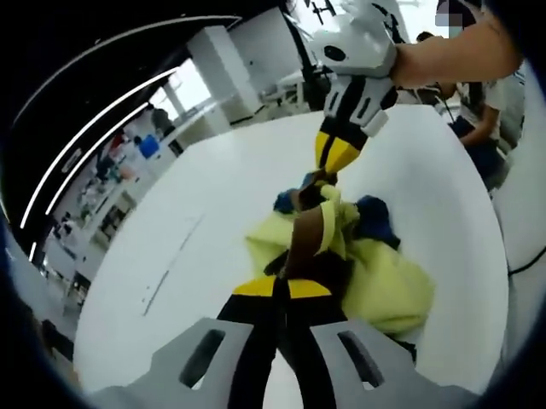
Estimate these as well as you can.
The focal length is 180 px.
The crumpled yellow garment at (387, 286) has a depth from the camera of five inches.
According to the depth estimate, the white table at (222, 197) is sixteen inches from the camera.
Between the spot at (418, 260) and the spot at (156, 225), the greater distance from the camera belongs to the spot at (156, 225).
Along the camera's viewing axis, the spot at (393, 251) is six inches out.
